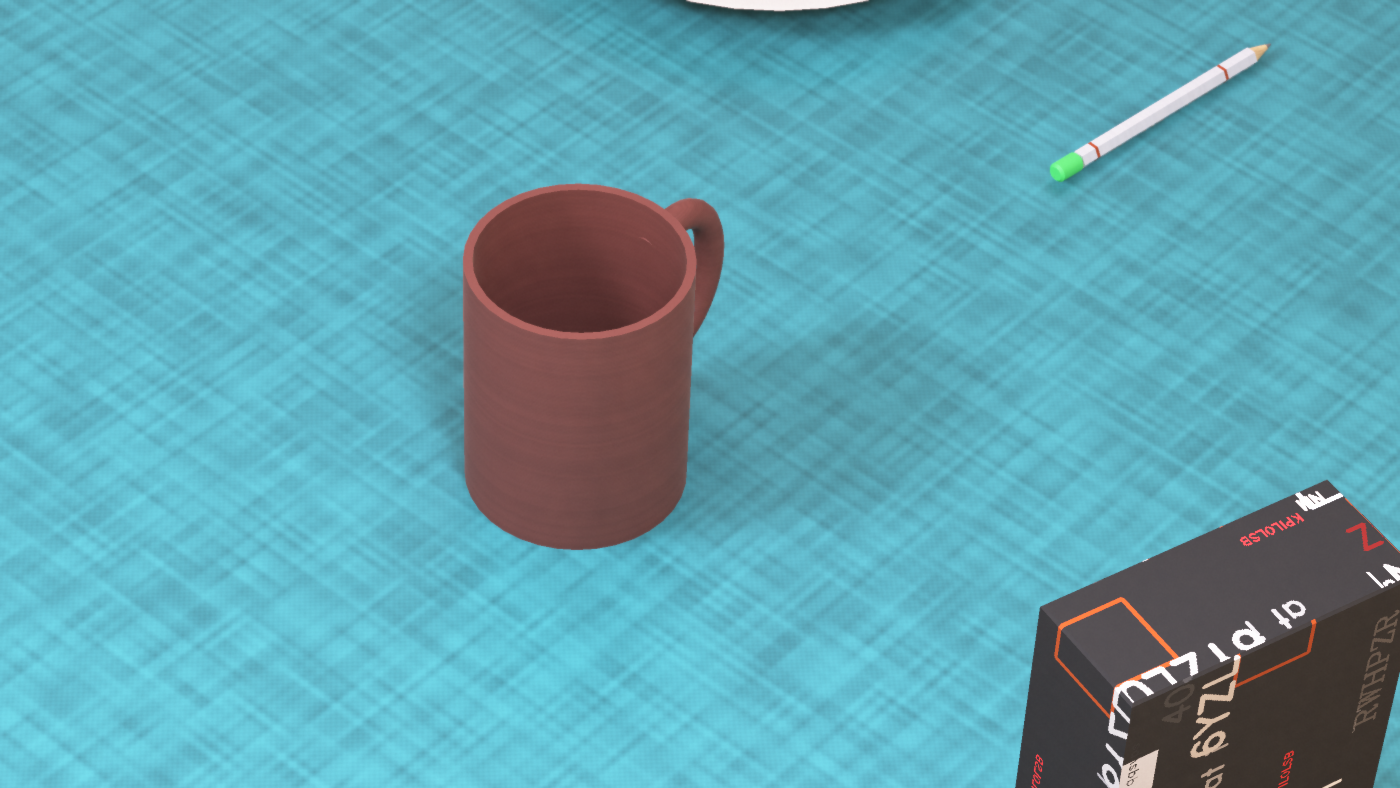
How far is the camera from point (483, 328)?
1.248 m

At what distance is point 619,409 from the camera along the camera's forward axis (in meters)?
1.255

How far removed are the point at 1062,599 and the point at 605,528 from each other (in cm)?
27.7

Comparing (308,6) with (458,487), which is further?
(308,6)

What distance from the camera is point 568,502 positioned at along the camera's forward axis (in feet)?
4.200

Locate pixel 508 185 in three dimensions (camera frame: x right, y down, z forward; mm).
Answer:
(-68, -74, 1424)

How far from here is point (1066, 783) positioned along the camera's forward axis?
3.492ft

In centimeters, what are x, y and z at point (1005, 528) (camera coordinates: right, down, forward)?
(10.0, 4.4, 130.9)

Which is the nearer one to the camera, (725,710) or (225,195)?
(725,710)

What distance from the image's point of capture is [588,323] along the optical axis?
1322mm

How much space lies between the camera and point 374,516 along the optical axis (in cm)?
130.3

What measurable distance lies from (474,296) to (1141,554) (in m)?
0.236

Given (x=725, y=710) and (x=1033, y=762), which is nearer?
(x=1033, y=762)

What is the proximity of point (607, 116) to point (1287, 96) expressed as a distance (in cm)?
25.1

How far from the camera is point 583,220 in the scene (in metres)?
1.291

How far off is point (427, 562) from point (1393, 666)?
346mm

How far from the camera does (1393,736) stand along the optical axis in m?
1.249
